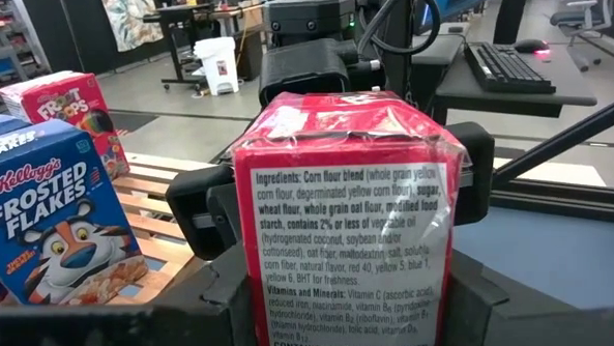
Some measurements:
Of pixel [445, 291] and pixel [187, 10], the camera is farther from pixel [187, 10].
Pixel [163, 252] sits 0.28 m from the camera.
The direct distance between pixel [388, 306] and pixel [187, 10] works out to 4.43 m.
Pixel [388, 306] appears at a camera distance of 0.07 m.
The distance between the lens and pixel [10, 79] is 3.89 m.
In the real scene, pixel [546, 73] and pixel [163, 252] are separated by 1.09 m, point to point.
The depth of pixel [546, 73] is 0.94 m.
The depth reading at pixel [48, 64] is 4.31 m.
